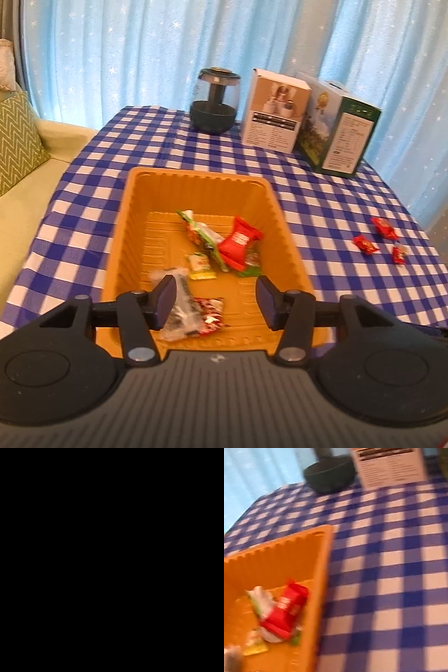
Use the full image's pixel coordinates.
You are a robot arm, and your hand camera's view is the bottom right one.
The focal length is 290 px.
In this image, the depth of the tray at (x=322, y=551) is roughly 351 mm.
When point (x=237, y=471) and point (x=274, y=522) are compared by camera distance, the farther is point (x=237, y=471).
As the crow flies, the tray at (x=322, y=551) to point (x=426, y=643) is 157 mm.
The camera depth at point (x=231, y=484) is 1249 mm.
Measured from the camera, point (x=426, y=643) is 274 mm away.
Of point (x=310, y=487) and point (x=389, y=467), the camera is farther from point (x=310, y=487).
The camera sees point (x=415, y=569) at a depth of 368 mm.
Straight-line distance, point (x=310, y=487) to point (x=231, y=484): 702 mm.
